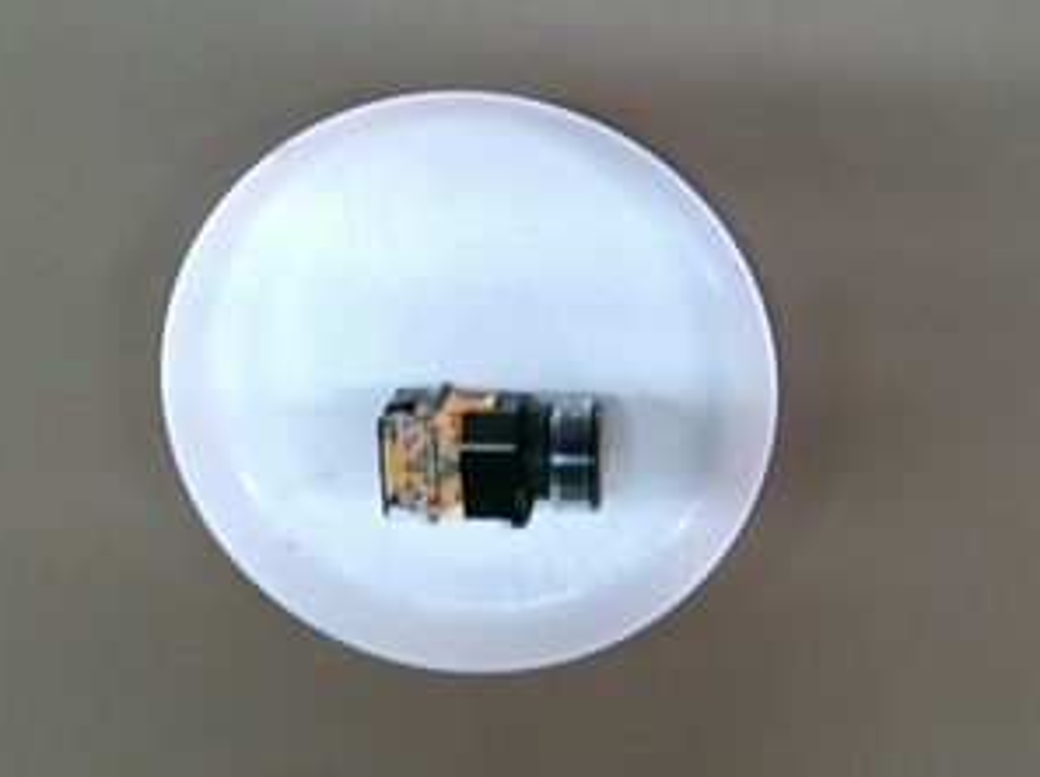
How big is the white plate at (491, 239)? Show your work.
Real span ≈ 18.5 cm
Edges: (162, 383), (775, 383)
Span in the image = 775 - 162 = 613 px
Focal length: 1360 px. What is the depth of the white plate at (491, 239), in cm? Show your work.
Distance from the camera = focal length · real span / span in the image = 1360 · 18.5 / 613 = 41.0 cm
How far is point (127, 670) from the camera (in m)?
0.455
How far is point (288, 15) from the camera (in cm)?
39.2
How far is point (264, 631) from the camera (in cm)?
45.1
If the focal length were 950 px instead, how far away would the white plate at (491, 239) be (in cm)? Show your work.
Distance from the camera = focal length · real span / span in the image = 950 · 18.5 / 613 = 28.7 cm
